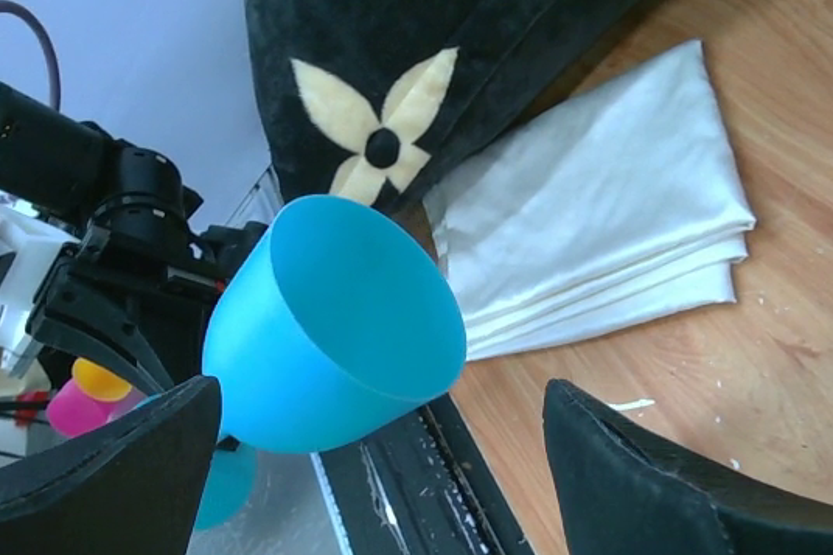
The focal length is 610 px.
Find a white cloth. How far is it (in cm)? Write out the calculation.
Position in the image: (602, 219)
Edges: (439, 252), (734, 164)
Apparent span = sqrt((734 - 439)^2 + (252 - 164)^2) = 308 px
Real span: about 23.1 cm
Distance = focal length * real span / apparent span = 610 * 23.1 / 308 = 45.8 cm
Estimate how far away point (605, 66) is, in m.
0.491
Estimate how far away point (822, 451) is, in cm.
30.9
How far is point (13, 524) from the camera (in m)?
0.071
